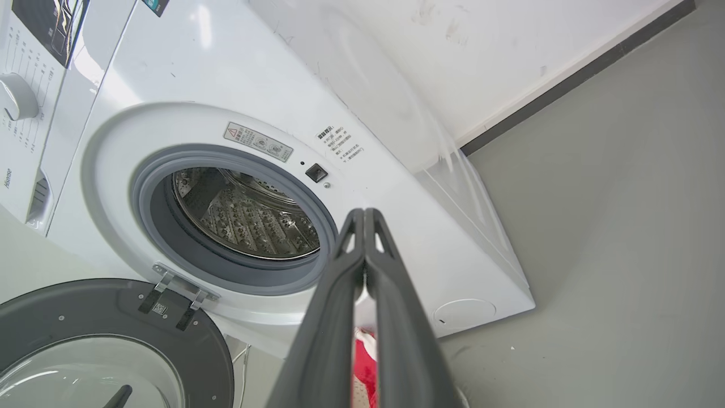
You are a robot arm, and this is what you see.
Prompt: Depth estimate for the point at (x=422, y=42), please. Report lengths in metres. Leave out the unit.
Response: 0.770

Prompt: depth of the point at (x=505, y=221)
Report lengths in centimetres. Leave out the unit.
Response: 70.3

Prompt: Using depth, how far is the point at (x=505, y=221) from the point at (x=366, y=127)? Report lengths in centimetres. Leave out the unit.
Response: 55.0

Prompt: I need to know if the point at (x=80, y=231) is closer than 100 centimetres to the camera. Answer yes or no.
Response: yes

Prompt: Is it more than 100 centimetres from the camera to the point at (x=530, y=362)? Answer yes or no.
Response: no

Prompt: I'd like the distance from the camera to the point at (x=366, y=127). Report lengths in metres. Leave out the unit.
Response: 0.308

